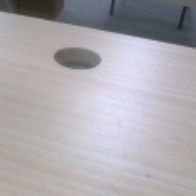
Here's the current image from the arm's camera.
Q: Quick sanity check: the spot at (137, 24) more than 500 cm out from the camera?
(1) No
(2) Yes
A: 1
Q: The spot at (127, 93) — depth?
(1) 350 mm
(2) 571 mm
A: 1
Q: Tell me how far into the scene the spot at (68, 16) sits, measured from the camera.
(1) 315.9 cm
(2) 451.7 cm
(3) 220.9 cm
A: 3
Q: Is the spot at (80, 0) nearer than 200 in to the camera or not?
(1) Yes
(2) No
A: 1
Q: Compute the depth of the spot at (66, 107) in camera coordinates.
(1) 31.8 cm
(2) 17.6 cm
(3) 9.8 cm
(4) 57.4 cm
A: 1
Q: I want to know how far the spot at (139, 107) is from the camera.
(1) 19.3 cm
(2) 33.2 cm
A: 2
